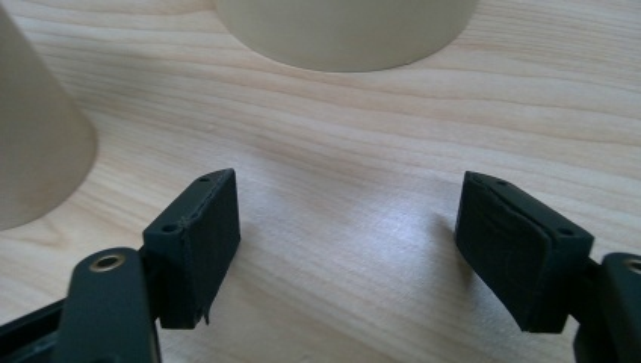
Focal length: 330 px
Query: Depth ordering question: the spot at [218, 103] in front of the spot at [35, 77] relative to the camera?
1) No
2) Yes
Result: 1) No
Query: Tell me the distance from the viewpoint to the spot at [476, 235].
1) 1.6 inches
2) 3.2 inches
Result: 2) 3.2 inches
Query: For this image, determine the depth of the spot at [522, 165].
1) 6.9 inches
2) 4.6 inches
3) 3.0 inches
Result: 2) 4.6 inches
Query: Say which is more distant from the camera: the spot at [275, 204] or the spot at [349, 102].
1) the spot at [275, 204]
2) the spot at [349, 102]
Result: 2) the spot at [349, 102]
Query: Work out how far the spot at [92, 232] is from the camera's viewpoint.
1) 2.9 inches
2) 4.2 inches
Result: 2) 4.2 inches
